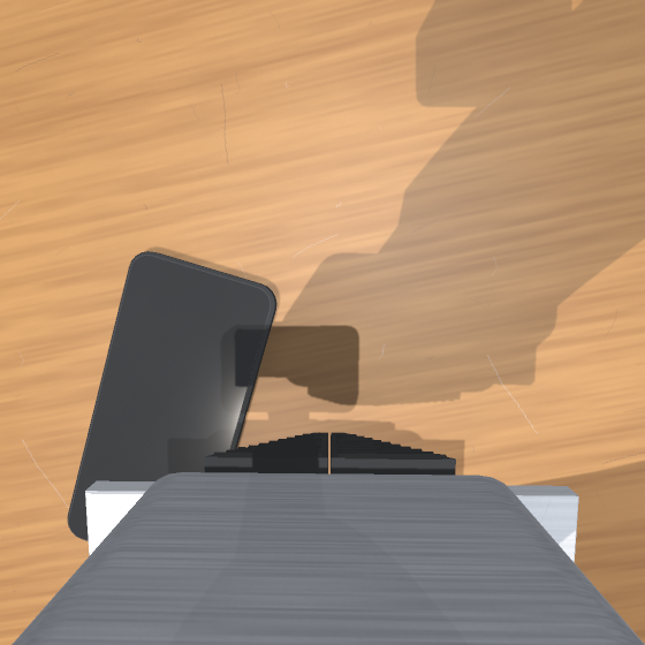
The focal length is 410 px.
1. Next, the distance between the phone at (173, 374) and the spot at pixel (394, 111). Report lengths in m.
0.154 m.
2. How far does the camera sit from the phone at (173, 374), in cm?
18.7 cm.
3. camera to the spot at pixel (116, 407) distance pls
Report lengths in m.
0.190 m.
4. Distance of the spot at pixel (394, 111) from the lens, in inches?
7.0 in.
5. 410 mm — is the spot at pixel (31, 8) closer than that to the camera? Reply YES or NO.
YES.
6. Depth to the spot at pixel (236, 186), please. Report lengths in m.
0.186 m.
